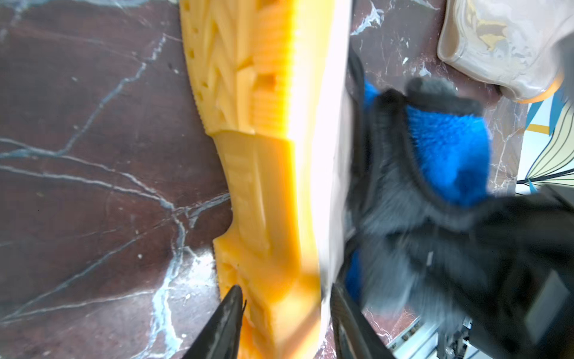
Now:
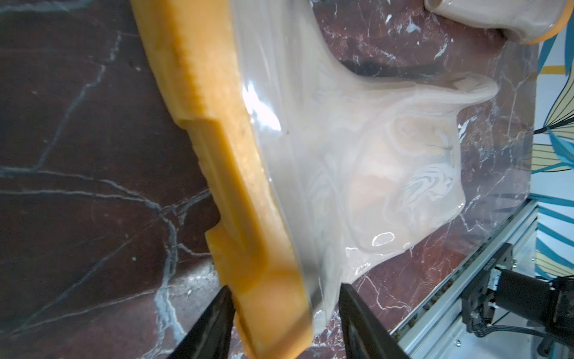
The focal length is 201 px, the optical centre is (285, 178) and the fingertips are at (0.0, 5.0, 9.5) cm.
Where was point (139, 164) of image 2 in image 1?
[161, 162]
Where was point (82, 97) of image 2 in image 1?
[119, 90]
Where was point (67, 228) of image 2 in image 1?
[80, 217]
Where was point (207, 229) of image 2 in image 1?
[216, 236]
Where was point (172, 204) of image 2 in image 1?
[186, 206]
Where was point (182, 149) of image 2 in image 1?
[205, 154]
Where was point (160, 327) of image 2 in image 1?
[154, 329]
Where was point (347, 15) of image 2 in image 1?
[370, 51]
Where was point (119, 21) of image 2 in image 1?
[166, 24]
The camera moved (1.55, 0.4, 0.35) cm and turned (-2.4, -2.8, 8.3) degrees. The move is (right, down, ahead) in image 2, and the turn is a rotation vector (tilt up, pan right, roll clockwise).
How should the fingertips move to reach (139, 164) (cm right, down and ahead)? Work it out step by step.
Match in image 1: (161, 162)
Lens distortion: small
With the camera's turn undone = (161, 162) rotated by (2.4, 2.8, -8.3) degrees = (172, 171)
Shift in x = 172 − 139 = 33 px
Pixels from centre = 172 − 285 = -113 px
Depth = (focal length × move right − pixels from centre × move ahead) / shift = (201 × 1.55 − (-113) × 0.35) / 33 = (311.55 − (-39.55)) / 33 = 351.1 / 33 = 10.6 cm
Right of the camera = (x − centre x) × depth / focal length = (139 − 285) × 10.6 / 201 = -7.7 cm
Down from the camera = (y − centre y) × depth / focal length = (164 − 178) × 10.6 / 201 = -0.7 cm
Offset = (right, down, depth) − fingertips = (-7.7, -0.7, 10.6) − (0.0, 5.0, 9.5) = (-7.7, -5.7, 1.1) cm
Is that point where the fingertips would close? no
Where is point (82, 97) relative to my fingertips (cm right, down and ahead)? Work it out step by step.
Match in image 1: (119, 90)
Lens distortion: small
With the camera's turn undone = (119, 90) rotated by (2.4, 2.8, -8.3) degrees = (121, 107)
Shift in x = 121 − 82 = 39 px
Pixels from centre = 121 − 285 = -164 px
Depth = (focal length × move right − pixels from centre × move ahead) / shift = (201 × 1.55 − (-164) × 0.35) / 39 = (311.55 − (-57.4)) / 39 = 368.95 / 39 = 9.5 cm
Right of the camera ≈ -9.6 cm
Down from the camera ≈ -3.6 cm
Offset = (right, down, depth) − fingertips = (-9.6, -3.6, 9.5) − (0.0, 5.0, 9.5) = (-9.6, -8.6, 0.0) cm
Is that point where the fingertips would close? no
